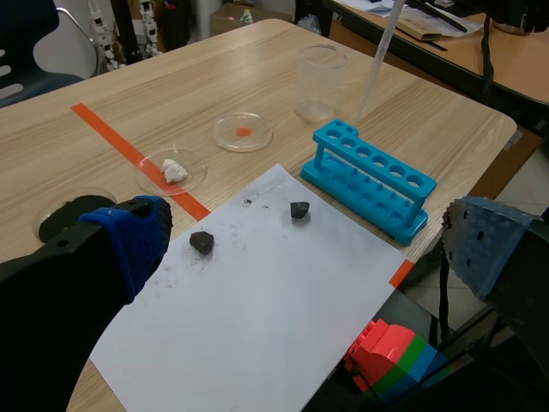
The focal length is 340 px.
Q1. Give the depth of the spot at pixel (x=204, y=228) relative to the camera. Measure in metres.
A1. Estimated at 0.39 metres.

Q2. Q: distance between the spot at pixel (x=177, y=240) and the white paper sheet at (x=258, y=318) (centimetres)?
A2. I'd say 13 centimetres.

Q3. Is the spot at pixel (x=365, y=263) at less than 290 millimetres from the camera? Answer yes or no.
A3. no

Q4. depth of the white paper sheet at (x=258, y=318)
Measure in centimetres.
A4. It's about 33 centimetres away.

